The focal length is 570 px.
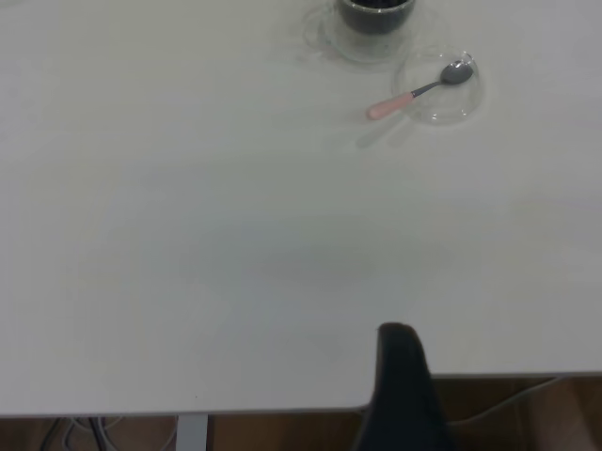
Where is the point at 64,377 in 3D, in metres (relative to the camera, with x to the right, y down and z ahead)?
(-0.193, 0.116, 0.463)

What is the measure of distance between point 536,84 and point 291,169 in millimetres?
262

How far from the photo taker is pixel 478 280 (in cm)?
49.4

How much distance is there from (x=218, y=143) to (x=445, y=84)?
0.234 metres

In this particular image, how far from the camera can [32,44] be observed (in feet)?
1.993

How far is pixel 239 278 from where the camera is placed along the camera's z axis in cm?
49.6

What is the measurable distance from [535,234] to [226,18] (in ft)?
1.266

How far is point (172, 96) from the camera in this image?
57.9 cm

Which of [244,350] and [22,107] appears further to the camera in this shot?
[22,107]

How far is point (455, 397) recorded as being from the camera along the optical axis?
1200 millimetres

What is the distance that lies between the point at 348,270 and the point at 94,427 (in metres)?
0.904

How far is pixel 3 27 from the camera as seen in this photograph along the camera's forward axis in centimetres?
61.8

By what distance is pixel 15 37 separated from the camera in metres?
0.612

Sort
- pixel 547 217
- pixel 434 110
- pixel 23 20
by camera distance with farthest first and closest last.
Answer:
pixel 23 20 > pixel 434 110 > pixel 547 217

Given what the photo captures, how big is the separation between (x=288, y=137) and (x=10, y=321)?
0.291 meters

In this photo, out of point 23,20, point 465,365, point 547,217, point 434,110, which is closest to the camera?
point 465,365

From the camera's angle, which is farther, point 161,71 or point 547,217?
point 161,71

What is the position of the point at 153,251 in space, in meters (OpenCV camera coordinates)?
(-0.135, 0.017, 0.508)

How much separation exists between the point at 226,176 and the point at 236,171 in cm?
1.1

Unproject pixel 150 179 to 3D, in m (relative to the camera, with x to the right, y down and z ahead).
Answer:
(-0.146, -0.049, 0.538)

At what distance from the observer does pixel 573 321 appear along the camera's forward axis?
47.8 centimetres

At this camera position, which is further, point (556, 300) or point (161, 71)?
point (161, 71)

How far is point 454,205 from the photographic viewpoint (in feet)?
1.721
